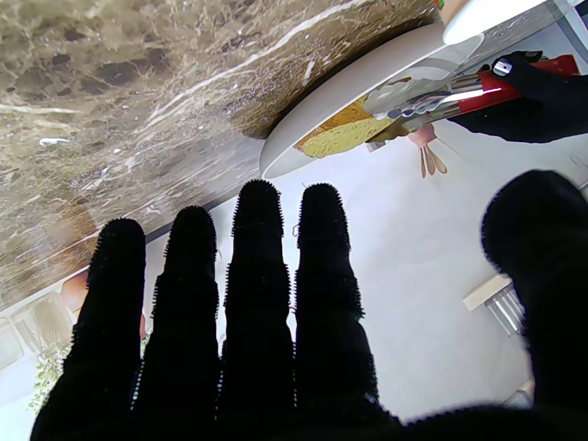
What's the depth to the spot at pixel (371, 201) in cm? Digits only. 76.3
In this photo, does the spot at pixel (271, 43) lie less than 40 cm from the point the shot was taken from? Yes
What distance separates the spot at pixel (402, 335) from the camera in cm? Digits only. 71.4
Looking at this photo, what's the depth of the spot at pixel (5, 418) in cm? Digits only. 51.3
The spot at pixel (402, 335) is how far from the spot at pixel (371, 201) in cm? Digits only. 28.8
